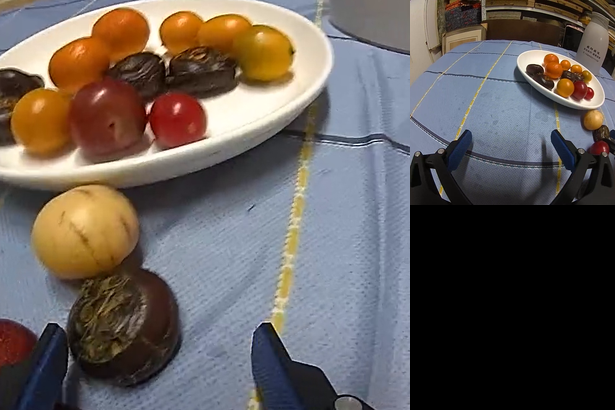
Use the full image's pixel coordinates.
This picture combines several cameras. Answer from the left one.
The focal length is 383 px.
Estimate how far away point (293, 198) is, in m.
0.169
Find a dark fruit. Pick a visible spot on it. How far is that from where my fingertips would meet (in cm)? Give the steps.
Where the fingertips would meet: at (164, 340), depth: about 12.9 cm
Dark fruit: at (122, 332), depth: about 11.8 cm
Ahead = object depth - fingertip depth = 11.8 - 12.9 = -1.1 cm
Right of the fingertips: about -1.3 cm
Down from the fingertips: about -0.5 cm
Total distance = sqrt(ahead^2 + right^2 + down^2) = sqrt((-1.1)^2 + (-1.3)^2 + (-0.5)^2) = 1.8 cm
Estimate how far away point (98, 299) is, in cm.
12.6
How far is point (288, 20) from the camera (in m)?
0.240
